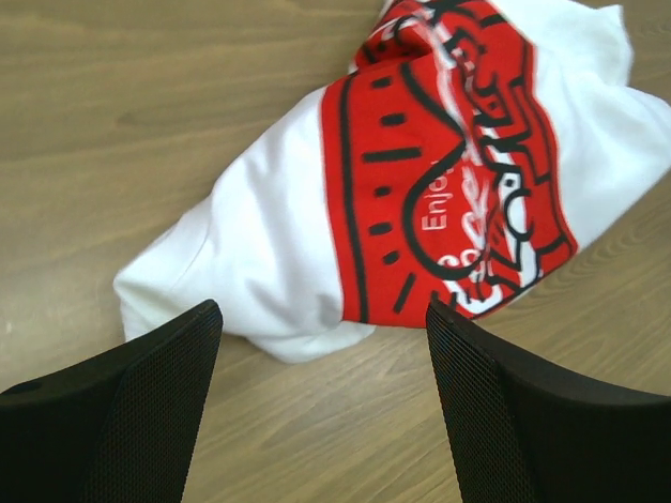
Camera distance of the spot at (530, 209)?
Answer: Its depth is about 34.4 centimeters.
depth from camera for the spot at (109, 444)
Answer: 7.9 centimeters.
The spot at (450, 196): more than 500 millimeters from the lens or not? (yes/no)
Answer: No.
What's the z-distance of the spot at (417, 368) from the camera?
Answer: Approximately 30.9 centimeters.
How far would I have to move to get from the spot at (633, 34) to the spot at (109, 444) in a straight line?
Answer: It comes to 64.7 centimeters.
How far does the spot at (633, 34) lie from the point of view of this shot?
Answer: The camera is 49.5 centimeters from the spot at (633, 34).
